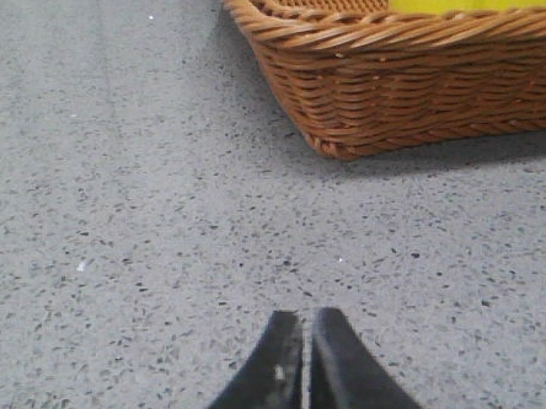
How far is the spot at (6, 79) from me, looking through this camera in cm? A rough figure will do. Say it as you would aloud.
=> thirty-four centimetres
Say the depth of the spot at (80, 57). Answer in cm. A rough figure will do. Say it as you would aloud.
=> thirty-seven centimetres
From where the camera stands, is the spot at (429, 370) or the spot at (15, 107) closer?
=> the spot at (429, 370)
Please report the distance between the lens and the spot at (81, 190). Answer in cm. A rough figure will do. Say it as you would aloud.
=> twenty-four centimetres
What is the distance between the spot at (15, 107) and the spot at (80, 57), measured point to point in cm? A rough figure will do. Say it as you would aloud.
=> seven centimetres
